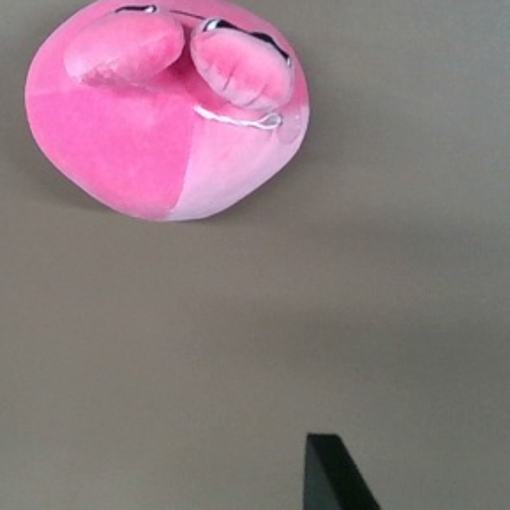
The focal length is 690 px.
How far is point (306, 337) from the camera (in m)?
0.555
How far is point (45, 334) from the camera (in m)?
0.559
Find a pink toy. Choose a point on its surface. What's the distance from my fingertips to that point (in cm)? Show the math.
Where the fingertips would meet: at (111, 450), depth ~ 16.4 cm
Pink toy: at (170, 97), depth ~ 37.1 cm
Ahead = object depth - fingertip depth = 37.1 - 16.4 = 20.7 cm
Right of the fingertips ~ 1.8 cm
Down from the fingertips ~ -11.6 cm
Distance = sqrt(ahead**2 + right**2 + down**2) = sqrt(20.7**2 + 1.8**2 + (-11.6)**2) = 23.8 cm
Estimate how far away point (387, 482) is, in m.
0.580
